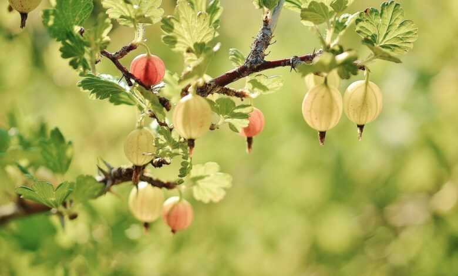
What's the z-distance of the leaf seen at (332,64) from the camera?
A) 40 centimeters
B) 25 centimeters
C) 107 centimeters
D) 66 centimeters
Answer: B) 25 centimeters
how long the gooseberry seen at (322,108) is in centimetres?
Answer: 2 centimeters
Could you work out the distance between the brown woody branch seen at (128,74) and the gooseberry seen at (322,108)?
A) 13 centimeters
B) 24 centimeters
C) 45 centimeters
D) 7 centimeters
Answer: D) 7 centimeters
